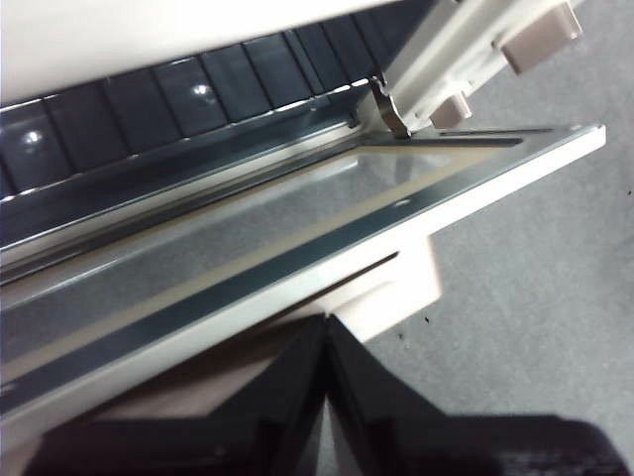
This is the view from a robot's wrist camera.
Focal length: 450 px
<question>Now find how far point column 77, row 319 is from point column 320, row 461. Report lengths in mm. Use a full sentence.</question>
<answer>The segment joining point column 320, row 461 and point column 77, row 319 has a length of 181 mm.</answer>
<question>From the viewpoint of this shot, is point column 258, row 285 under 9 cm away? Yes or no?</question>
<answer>no</answer>
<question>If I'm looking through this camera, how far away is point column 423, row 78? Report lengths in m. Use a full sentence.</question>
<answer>The range from the camera to point column 423, row 78 is 0.215 m.</answer>
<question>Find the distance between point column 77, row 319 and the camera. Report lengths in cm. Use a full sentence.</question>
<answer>The z-distance from the camera to point column 77, row 319 is 15.4 cm.</answer>
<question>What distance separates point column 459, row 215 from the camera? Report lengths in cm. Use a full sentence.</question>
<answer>From where the picture was taken, point column 459, row 215 is about 12.8 cm away.</answer>
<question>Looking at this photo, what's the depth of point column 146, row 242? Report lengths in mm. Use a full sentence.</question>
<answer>In this image, the depth of point column 146, row 242 is roughly 217 mm.</answer>
